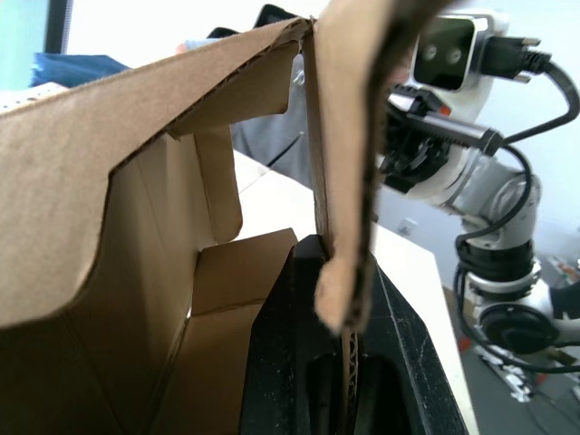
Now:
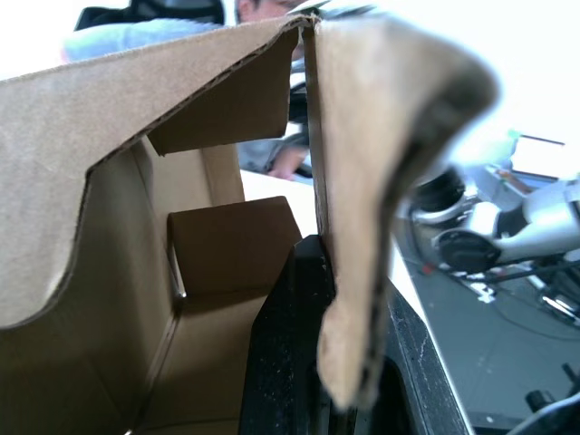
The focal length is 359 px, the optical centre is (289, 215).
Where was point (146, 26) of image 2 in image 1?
hidden
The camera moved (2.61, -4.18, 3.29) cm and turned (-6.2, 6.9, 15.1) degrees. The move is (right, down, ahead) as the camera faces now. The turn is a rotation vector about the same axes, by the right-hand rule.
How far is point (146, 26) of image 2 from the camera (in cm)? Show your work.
Same point in image 1: hidden, so can't triangulate
Estimated depth ≈ 87.1 cm
